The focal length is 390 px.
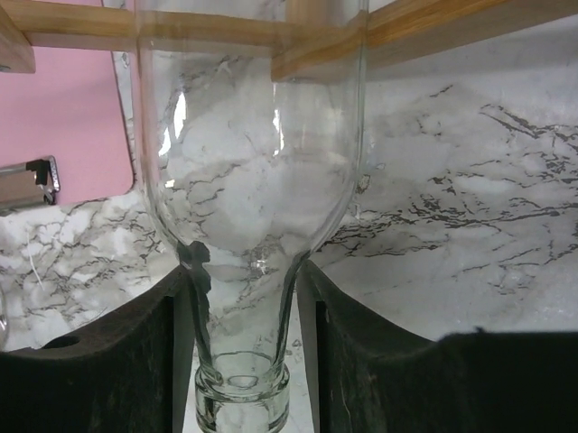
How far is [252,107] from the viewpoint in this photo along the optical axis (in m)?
0.10

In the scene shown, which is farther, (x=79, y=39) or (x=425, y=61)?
(x=425, y=61)

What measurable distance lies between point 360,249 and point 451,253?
3.5 cm

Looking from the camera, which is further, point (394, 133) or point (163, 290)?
point (394, 133)

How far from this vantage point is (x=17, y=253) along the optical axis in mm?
259

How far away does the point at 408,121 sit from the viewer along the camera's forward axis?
6.04 inches

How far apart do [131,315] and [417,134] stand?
0.395 ft

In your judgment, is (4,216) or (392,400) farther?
(4,216)

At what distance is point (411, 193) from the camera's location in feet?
0.52

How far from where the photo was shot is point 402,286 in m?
0.17

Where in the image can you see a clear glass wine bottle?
(248,179)

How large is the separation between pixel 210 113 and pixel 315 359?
0.07 m

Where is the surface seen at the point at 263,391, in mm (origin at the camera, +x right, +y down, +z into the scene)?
(-9, 58, 130)

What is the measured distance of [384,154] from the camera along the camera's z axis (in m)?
0.16

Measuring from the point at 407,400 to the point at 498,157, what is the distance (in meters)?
0.13

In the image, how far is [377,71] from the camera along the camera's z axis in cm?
15.5

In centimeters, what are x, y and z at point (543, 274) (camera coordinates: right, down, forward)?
(9.1, 2.1, 14.6)

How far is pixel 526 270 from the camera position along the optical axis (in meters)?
0.15
